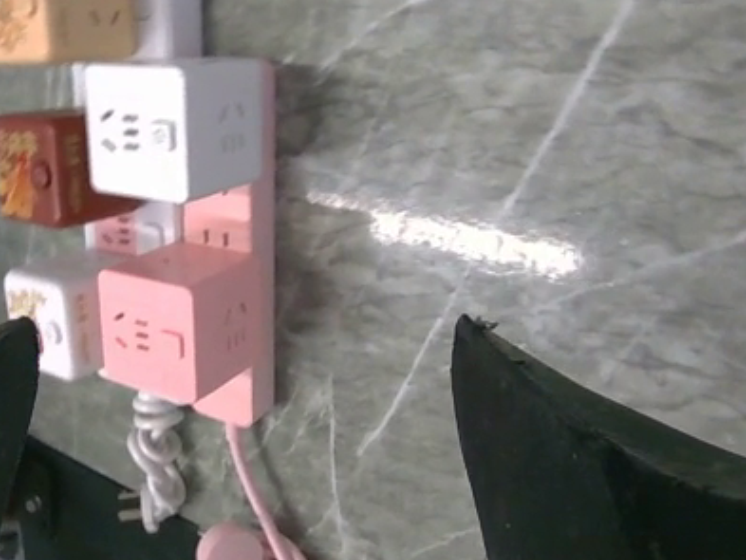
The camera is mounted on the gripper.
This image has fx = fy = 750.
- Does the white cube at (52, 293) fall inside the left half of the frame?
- yes
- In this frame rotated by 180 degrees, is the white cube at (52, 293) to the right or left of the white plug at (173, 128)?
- right
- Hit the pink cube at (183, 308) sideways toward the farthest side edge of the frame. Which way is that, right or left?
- right
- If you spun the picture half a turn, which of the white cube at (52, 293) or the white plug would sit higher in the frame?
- the white cube
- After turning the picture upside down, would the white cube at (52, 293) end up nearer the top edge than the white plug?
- yes
